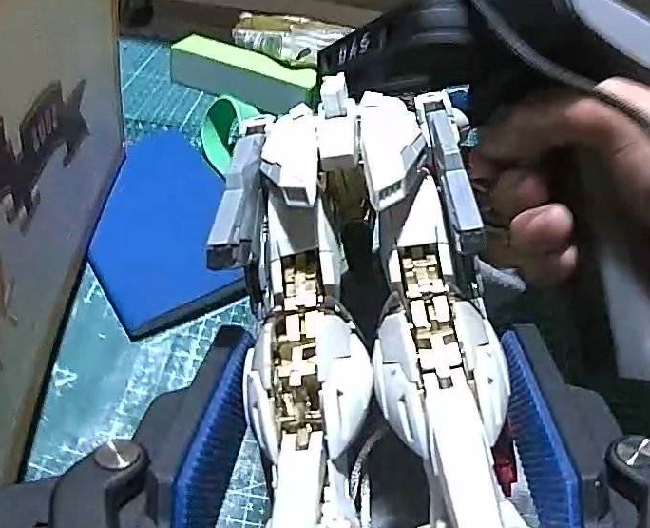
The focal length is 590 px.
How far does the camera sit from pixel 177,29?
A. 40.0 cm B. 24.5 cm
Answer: A.
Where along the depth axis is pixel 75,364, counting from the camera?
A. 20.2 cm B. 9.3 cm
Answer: A.
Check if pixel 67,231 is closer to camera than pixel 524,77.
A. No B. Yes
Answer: A.
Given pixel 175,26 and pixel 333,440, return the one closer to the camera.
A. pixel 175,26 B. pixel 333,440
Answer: B.
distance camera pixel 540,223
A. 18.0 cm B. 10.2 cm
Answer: A.
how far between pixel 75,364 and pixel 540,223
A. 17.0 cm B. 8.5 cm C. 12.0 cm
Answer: A.
